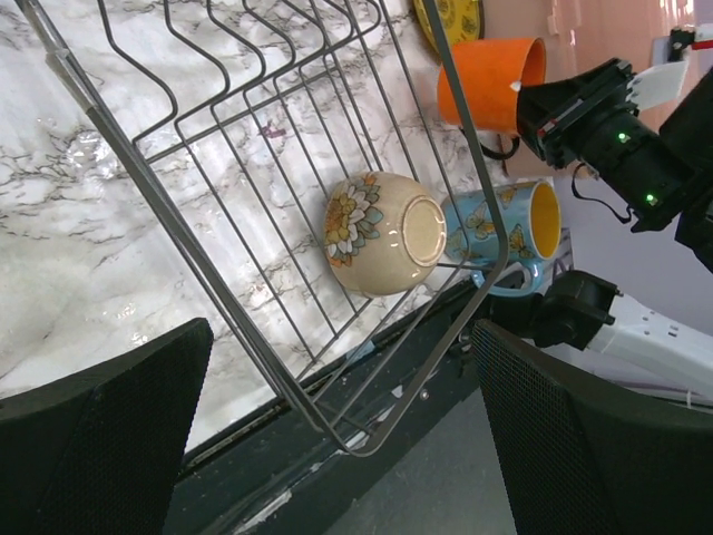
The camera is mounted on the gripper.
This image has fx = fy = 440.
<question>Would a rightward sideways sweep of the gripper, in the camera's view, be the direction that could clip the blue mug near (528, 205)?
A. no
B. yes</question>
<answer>B</answer>
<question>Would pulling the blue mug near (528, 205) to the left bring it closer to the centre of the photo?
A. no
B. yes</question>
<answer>B</answer>
